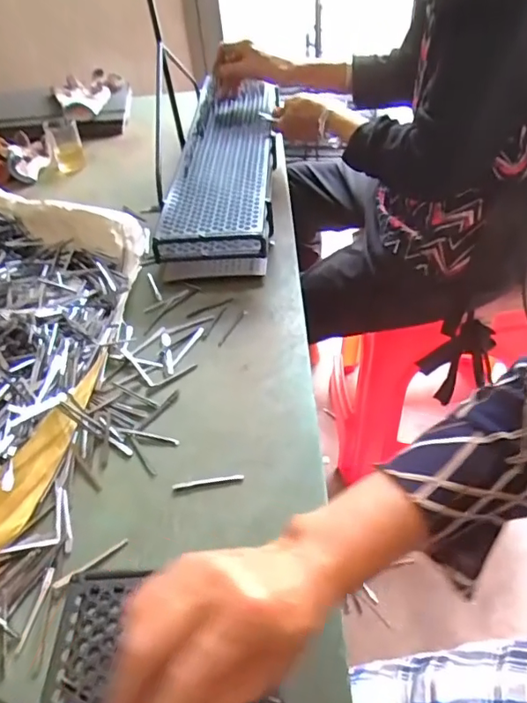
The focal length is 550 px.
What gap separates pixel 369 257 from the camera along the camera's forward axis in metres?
0.849

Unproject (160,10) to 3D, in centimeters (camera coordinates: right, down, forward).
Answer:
(-38.1, -126.8, 203.5)

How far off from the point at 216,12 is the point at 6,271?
1915 millimetres

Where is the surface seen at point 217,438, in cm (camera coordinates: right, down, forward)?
(-4.7, 8.8, 55.8)

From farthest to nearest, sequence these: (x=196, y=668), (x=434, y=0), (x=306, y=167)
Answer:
(x=306, y=167) → (x=434, y=0) → (x=196, y=668)

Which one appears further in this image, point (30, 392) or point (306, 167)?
point (306, 167)

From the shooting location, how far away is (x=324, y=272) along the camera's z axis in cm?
88.3

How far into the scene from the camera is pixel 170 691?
9.29 inches

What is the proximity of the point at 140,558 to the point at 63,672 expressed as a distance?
0.426 ft

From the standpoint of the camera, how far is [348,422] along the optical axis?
1167 millimetres

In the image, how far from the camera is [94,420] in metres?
0.593

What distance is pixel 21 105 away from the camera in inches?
49.00

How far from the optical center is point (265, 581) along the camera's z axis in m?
0.262

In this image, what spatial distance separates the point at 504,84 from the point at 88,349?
58.0cm

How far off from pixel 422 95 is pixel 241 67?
452 millimetres

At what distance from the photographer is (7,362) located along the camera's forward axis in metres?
0.594

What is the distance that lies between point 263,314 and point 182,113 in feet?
2.754

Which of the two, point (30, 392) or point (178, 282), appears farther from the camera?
point (178, 282)

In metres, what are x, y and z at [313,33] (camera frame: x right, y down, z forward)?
(0.190, -1.215, 2.097)

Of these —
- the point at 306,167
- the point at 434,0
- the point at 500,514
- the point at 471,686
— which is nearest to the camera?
the point at 500,514

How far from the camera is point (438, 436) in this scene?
0.354 m

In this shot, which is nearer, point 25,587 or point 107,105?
point 25,587

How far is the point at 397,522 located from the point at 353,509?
2.7cm
